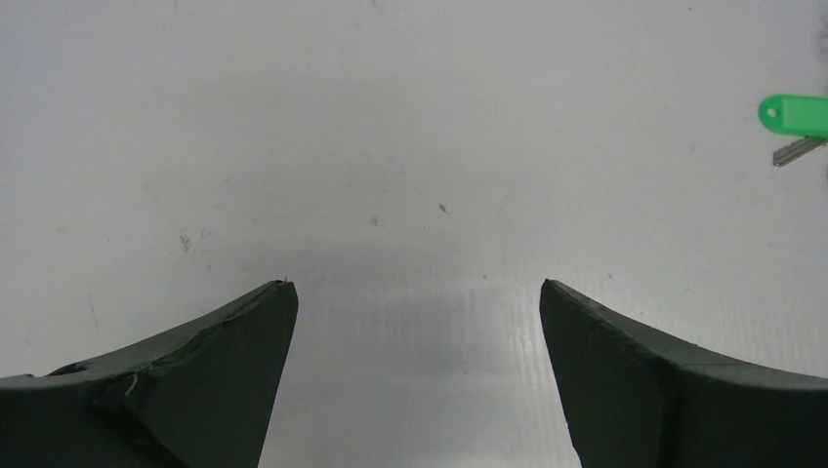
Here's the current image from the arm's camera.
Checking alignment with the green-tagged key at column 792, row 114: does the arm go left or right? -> right
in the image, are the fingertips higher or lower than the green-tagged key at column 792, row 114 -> lower
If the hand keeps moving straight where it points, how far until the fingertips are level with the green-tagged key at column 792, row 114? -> 4.1 in
